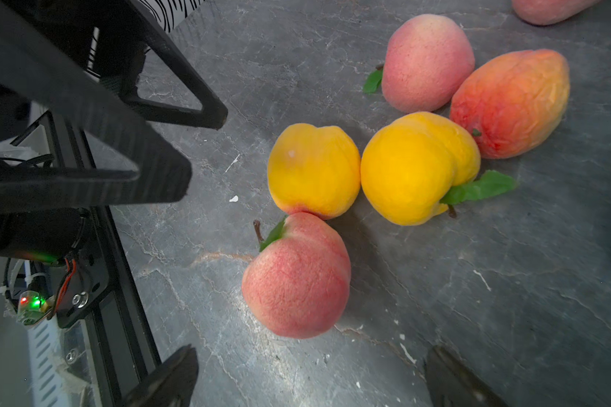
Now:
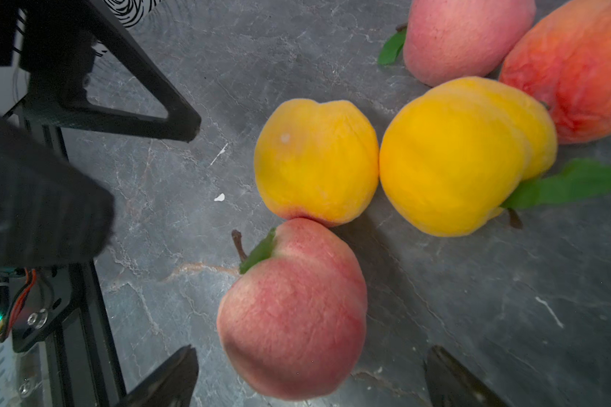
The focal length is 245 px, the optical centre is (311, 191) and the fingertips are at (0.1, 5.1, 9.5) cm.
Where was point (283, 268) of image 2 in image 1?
[292, 243]
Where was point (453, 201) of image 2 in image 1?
[406, 198]
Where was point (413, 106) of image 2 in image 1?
[382, 132]
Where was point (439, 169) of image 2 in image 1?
[397, 176]
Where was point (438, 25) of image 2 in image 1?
[404, 71]
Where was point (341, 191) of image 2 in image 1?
[332, 192]
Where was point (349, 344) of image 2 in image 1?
[336, 296]
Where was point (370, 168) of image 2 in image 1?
[353, 176]
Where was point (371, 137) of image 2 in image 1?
[354, 154]
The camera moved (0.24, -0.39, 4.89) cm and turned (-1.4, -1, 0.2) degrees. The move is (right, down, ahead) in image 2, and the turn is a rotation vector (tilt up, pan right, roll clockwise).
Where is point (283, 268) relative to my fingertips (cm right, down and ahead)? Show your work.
Same point in image 1: (292, 243)
Lens distortion: small
Corrected for the turn = (292, 243) rotated by (1.4, 1, -0.2) degrees = (297, 237)
Disparity in y = 237 - 268 = -31 px
Pixels from centre = 237 - 191 = 46 px
Depth = (focal length × move down - pixels from centre × move ahead) / disparity = (245 × (-0.39) - 46 × 4.89) / (-31) = (-95.55 - 224.94) / (-31) = -320.49 / (-31) = 10.3 cm
Right of the camera ≈ -1.2 cm
Down from the camera ≈ 3.0 cm
From the fingertips = (right, down, depth) - fingertips = (-1.2, 3.0, 10.3) - (0.1, 5.1, 9.5) = (-1.3, -2.1, 0.8) cm
Between the fingers? no
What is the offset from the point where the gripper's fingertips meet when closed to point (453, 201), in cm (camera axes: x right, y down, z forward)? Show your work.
Same point in image 1: (406, 198)
Lens distortion: small
Corrected for the turn = (406, 198) rotated by (1.4, 1, -0.2) degrees = (411, 192)
Disparity in x = 411 - 453 = -42 px
Pixels from centre = 411 - 311 = 100 px
Depth = (focal length × move right - pixels from centre × move ahead) / disparity = (245 × 0.24 - 100 × 4.89) / (-42) = (58.8 - 489) / (-42) = -430.2 / (-42) = 10.2 cm
Right of the camera = (x - centre x) × depth / focal length = (453 - 311) × 10.2 / 245 = 5.9 cm
Down from the camera = (y - centre y) × depth / focal length = (201 - 191) × 10.2 / 245 = 0.4 cm
From the fingertips = (right, down, depth) - fingertips = (5.9, 0.4, 10.2) - (0.1, 5.1, 9.5) = (5.8, -4.7, 0.7) cm
Between the fingers? no
